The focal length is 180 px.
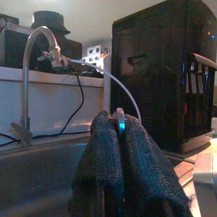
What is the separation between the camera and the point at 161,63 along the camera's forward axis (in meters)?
0.553

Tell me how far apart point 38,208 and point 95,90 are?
473 mm

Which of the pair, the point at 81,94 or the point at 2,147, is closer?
the point at 2,147

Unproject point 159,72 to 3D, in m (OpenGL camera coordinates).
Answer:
(0.154, 0.110, -0.559)

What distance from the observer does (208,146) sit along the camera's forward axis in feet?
2.028

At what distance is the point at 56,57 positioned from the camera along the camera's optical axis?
419 mm

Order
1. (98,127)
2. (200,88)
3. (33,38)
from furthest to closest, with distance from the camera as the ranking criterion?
1. (200,88)
2. (33,38)
3. (98,127)

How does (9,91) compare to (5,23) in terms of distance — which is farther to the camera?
(5,23)

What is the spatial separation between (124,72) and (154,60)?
0.388ft

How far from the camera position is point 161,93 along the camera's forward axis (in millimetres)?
558

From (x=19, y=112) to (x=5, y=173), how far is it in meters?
0.188

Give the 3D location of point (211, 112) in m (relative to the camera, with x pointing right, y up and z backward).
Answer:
(0.384, -0.017, -0.692)

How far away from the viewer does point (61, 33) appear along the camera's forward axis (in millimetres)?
771

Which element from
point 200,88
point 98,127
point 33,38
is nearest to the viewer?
point 98,127

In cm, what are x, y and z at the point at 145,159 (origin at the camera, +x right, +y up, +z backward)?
(1.3, -1.7, -6.3)

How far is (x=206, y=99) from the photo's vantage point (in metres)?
0.649

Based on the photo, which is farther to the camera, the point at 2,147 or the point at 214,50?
the point at 214,50

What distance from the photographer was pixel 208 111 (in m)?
0.674

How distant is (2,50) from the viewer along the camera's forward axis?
2.062ft

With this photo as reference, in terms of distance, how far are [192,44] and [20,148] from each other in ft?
1.907

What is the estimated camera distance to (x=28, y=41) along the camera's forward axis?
50.0 centimetres

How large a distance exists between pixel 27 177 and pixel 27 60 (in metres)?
0.335

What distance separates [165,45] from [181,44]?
0.046m
